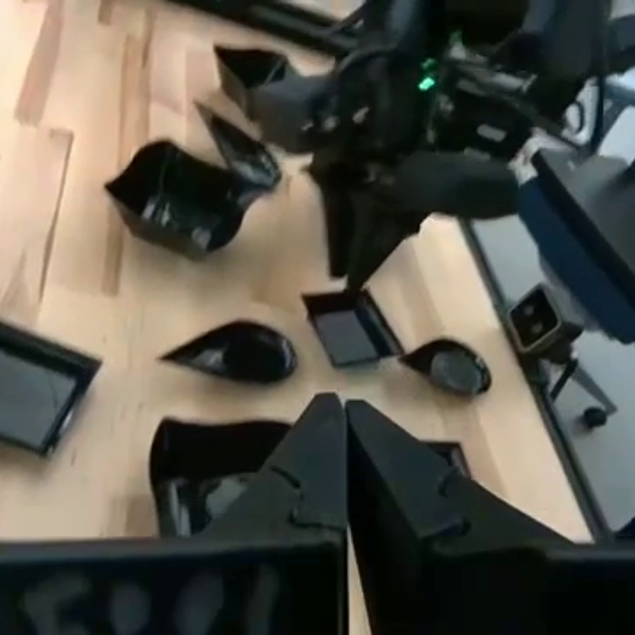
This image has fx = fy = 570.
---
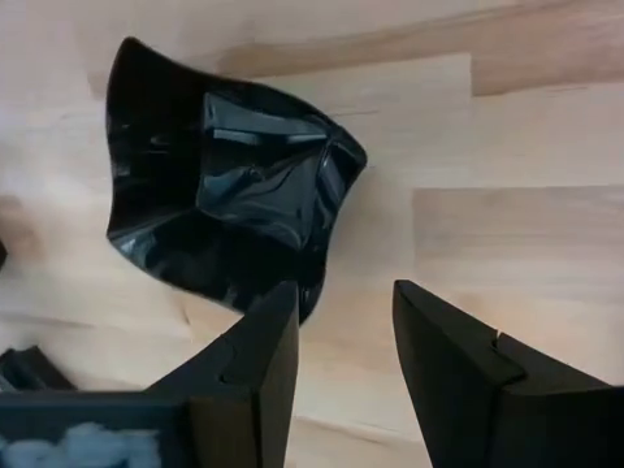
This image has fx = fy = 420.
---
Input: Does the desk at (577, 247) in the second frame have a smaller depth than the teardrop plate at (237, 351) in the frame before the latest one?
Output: Yes.
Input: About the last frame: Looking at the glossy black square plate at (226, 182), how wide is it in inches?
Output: About 3.2in.
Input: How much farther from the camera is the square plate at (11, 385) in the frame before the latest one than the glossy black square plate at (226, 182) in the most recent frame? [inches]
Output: 5.3in.
